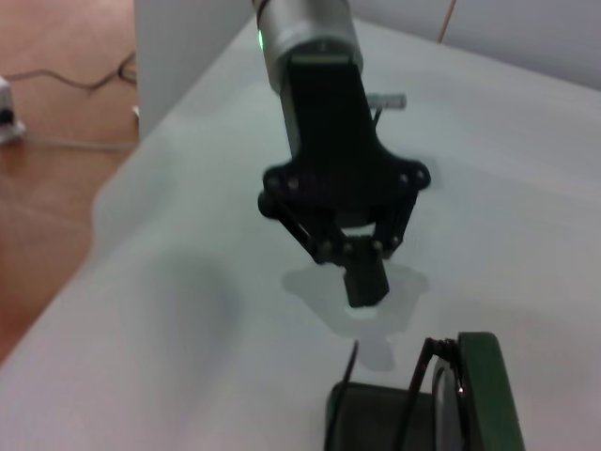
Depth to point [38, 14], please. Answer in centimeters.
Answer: 206.8 cm.
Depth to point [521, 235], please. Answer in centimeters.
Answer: 48.0 cm.
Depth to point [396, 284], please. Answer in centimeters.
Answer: 41.2 cm.
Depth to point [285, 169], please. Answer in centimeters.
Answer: 29.1 cm.
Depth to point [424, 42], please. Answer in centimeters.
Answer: 69.7 cm.
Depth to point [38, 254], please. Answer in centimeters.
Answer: 134.1 cm.
